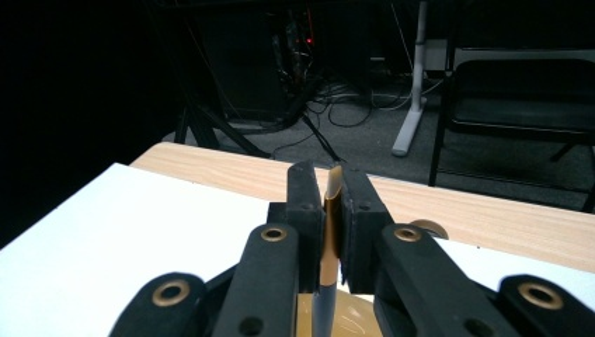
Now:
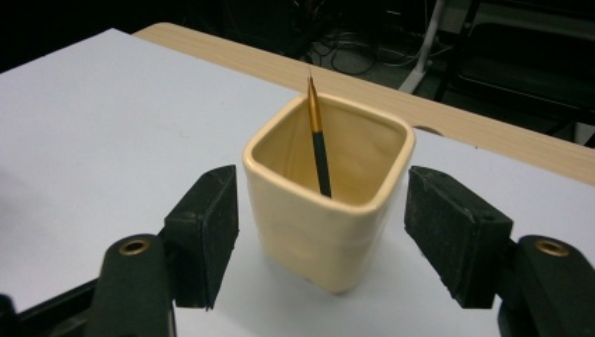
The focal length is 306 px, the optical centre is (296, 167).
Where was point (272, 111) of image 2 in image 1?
hidden
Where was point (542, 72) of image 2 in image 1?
[535, 102]
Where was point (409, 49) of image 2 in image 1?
[401, 90]
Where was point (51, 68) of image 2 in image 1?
[63, 219]
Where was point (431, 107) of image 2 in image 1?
[427, 194]
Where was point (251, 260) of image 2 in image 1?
out of view
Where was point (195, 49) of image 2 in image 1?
[192, 168]
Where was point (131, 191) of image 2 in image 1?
out of view
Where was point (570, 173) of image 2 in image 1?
[587, 253]
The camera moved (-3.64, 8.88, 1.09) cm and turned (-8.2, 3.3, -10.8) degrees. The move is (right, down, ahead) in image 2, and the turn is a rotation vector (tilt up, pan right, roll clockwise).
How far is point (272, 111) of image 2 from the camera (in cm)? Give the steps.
Match in image 1: hidden, so can't triangulate
Estimated depth ≈ 37.3 cm
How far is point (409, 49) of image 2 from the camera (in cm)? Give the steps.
Match in image 1: (401, 90)
Lens distortion: small
Without the rotation = (401, 90) rotated by (8.2, -3.3, 10.8) degrees = (403, 64)
Disparity in y = 64 - 49 = 15 px
Pixels from centre = 64 - 167 = -103 px
Depth = (focal length · move down - pixels from centre · move ahead) / disparity = (306 · 8.88 - (-103) · 1.09) / 15 = (2717.28 - (-112.27)) / 15 = 2829.55 / 15 = 188.6 cm
